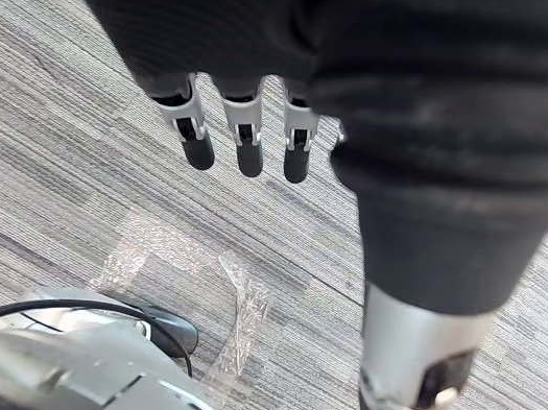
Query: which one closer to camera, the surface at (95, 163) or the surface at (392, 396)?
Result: the surface at (392, 396)
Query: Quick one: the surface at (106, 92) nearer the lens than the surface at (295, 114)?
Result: nope
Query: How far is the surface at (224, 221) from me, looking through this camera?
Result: 0.581 meters
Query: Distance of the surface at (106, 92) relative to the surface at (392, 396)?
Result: 0.652 meters
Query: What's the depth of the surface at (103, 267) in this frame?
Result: 0.530 meters
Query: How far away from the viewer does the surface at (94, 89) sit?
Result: 0.579 meters
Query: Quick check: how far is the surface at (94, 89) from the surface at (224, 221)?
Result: 0.320 meters
